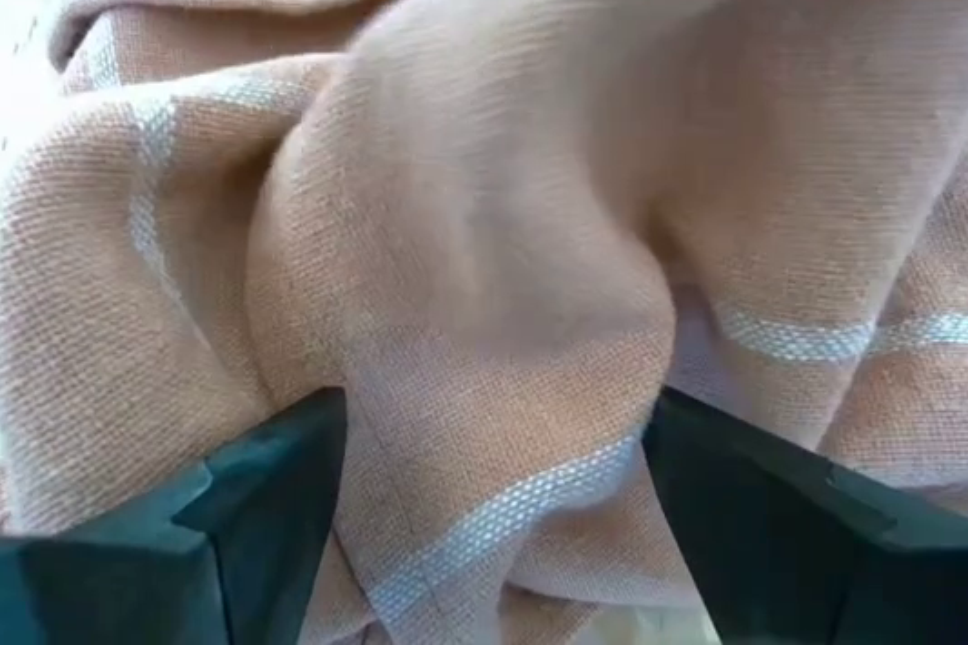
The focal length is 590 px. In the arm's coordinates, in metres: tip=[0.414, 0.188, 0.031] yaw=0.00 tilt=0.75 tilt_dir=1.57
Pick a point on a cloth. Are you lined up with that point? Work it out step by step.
Cloth: pixel (496, 208)
Spot straight below the gripper: (505, 419)
Offset right in the image ≈ -0.002 m
Offset up in the image ≈ 0.027 m
Image right, in the arm's axes = (cos(yaw), sin(yaw)) = (cos(0.00), sin(0.00)) = (1.000, 0.000)
Image up, in the arm's axes = (-sin(yaw), cos(yaw)) = (0.000, 1.000)
Move = offset right · image right + offset up · image up = -0.002 · (1.000, 0.000) + 0.027 · (0.000, 1.000) = (-0.002, 0.027) m
New position = tip + move = (0.414, 0.188) + (-0.002, 0.027) = (0.412, 0.215) m
Length of the move = √((-0.002)² + 0.027²) = 0.027 m
Lined up (within 0.02 m)? 0.027 ≥ 0.02, so no
